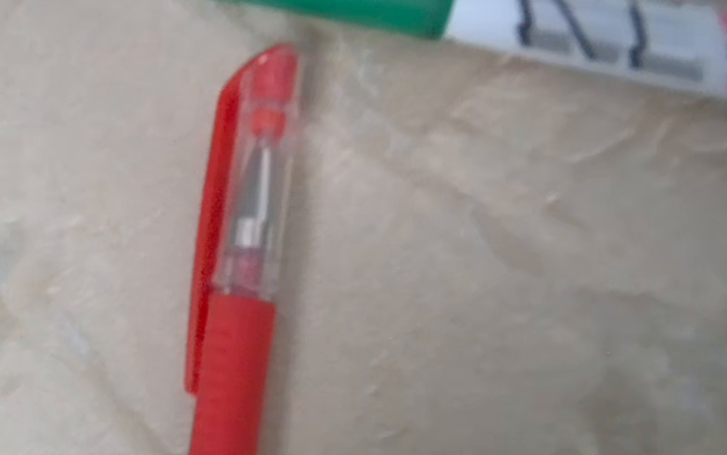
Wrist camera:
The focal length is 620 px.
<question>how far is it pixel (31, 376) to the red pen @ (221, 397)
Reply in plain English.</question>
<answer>It comes to 3.6 cm.</answer>
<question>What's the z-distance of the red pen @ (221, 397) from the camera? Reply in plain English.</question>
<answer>Around 9.1 cm.</answer>
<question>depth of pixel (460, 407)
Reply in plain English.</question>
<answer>Maybe 10.0 cm.</answer>
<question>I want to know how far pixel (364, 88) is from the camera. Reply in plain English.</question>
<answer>Somewhere near 10.9 cm.</answer>
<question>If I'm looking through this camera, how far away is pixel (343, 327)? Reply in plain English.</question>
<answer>The camera is 10.1 cm from pixel (343, 327).</answer>
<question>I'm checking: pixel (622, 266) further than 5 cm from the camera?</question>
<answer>yes</answer>
